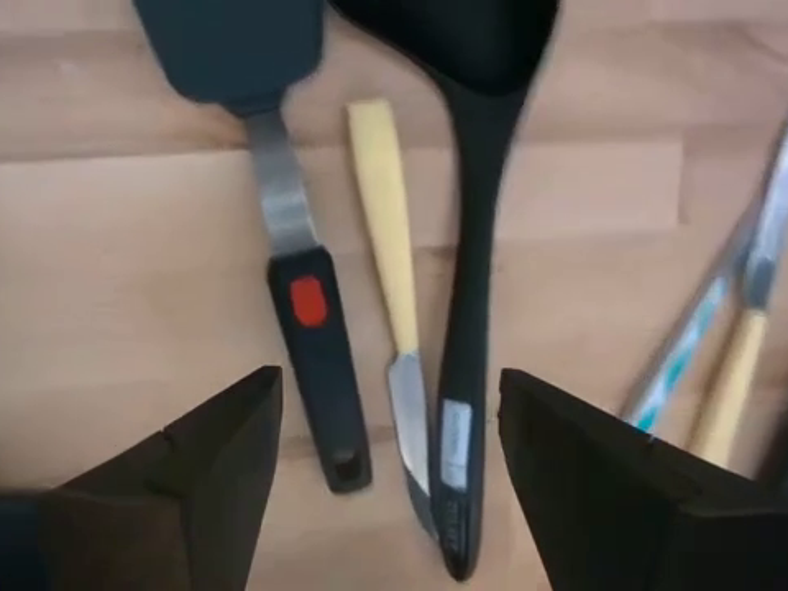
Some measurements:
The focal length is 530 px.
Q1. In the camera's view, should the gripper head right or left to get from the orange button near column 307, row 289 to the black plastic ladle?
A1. Right.

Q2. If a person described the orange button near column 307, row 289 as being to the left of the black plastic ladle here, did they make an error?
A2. No.

